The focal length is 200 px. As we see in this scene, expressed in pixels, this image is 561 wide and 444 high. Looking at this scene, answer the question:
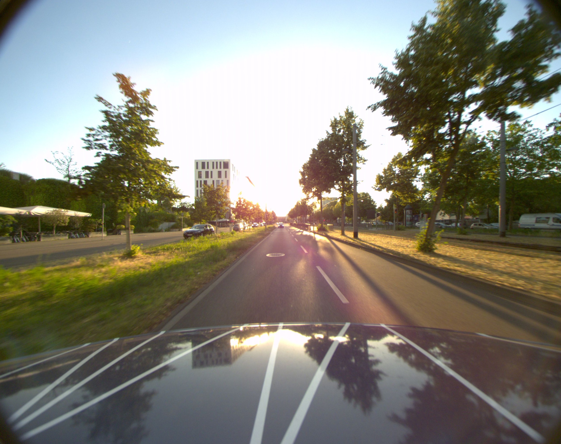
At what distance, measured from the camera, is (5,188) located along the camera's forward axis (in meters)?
22.0

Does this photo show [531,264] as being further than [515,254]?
No

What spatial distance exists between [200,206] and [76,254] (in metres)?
35.5

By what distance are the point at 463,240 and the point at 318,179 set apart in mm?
12167

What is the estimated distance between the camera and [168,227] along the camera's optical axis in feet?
118

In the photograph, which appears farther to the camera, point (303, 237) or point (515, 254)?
point (303, 237)

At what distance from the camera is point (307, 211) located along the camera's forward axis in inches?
1892

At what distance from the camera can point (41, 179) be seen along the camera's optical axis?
23563 mm

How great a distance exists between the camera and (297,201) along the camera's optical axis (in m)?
57.7

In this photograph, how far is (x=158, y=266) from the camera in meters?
7.07

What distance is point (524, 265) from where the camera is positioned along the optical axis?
643 cm

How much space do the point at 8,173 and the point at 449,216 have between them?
315 feet

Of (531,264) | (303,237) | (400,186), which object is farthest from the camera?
(400,186)

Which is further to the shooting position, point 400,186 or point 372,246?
point 400,186

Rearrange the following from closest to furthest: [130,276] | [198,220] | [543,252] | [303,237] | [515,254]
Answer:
[130,276] < [515,254] < [543,252] < [303,237] < [198,220]

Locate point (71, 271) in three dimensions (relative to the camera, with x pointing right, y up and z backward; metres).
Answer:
(-6.60, -1.48, -6.21)

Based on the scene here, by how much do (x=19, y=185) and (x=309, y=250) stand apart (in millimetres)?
35162

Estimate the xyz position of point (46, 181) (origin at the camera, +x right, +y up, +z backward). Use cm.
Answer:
(-2866, 524, -2402)

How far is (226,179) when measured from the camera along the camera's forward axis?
2906 inches

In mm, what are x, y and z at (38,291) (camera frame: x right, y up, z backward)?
(-5468, -1506, -4425)

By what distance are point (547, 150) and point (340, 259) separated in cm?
3523

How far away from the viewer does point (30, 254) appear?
1048cm

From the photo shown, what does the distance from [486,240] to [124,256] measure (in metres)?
21.6
